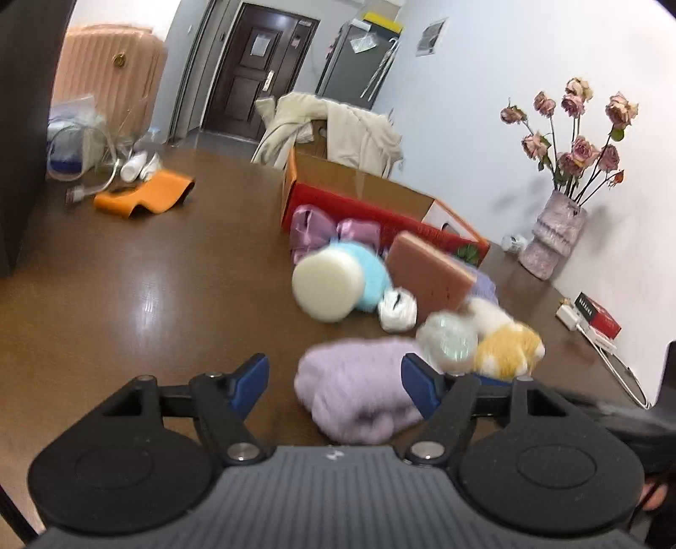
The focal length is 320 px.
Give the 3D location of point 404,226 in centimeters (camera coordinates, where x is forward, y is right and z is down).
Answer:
(42.3, 9.2, -7.6)

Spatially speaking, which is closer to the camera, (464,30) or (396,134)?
(396,134)

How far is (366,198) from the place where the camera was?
2.078 feet

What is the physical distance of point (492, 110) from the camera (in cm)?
115.0

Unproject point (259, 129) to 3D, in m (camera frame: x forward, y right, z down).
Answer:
(4.198, -1.153, -2.252)

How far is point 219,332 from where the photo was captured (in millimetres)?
230

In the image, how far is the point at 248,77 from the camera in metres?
3.75

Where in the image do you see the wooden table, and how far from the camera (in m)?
(140,295), 0.224 m

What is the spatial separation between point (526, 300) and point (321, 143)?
92.9cm

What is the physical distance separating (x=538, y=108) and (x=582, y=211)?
31.2cm

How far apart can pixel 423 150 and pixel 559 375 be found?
1.65 meters

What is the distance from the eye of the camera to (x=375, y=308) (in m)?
0.32

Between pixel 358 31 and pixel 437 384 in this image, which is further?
pixel 358 31

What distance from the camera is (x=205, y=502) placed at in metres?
0.04

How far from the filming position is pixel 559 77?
762mm

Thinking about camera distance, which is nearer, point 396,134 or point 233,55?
point 396,134

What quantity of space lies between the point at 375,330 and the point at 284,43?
15.822ft

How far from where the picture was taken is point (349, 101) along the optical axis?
2.75m

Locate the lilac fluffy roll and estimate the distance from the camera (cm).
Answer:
(359, 393), 17.6 cm
